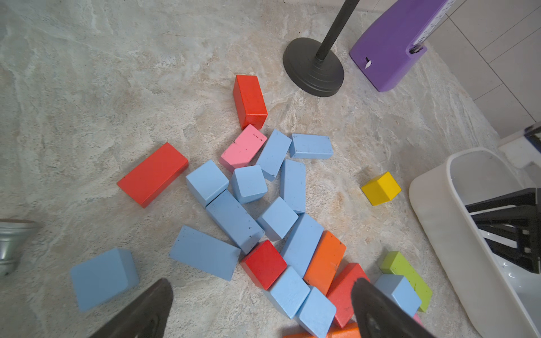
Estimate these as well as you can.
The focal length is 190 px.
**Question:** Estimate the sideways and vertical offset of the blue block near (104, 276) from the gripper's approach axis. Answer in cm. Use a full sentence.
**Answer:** To line the gripper up with the blue block near (104, 276) in its own frame, it should move 11 centimetres left and 3 centimetres down.

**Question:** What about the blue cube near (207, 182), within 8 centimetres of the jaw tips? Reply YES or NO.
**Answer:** NO.

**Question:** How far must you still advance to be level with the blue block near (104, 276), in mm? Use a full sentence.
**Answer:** The along-axis distance from the fingertips to the blue block near (104, 276) works out to 26 millimetres.

